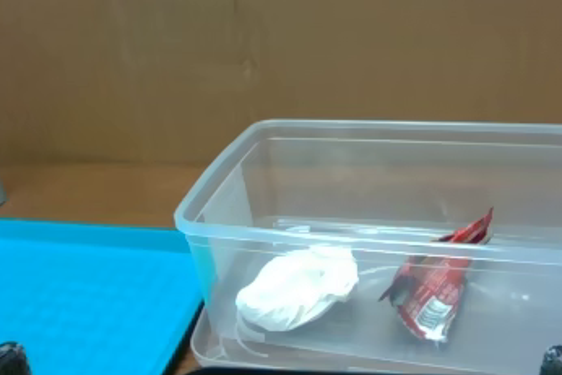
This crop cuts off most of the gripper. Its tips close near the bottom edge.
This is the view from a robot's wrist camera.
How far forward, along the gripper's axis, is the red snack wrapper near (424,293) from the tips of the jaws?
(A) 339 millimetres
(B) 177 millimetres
B
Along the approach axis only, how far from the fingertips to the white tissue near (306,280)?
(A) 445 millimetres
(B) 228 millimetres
B
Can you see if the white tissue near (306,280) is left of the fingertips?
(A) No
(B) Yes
A
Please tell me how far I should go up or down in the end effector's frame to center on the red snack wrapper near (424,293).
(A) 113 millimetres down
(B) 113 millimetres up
A
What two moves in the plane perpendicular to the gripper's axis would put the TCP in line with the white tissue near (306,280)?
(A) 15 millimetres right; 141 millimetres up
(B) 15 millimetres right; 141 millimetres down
B
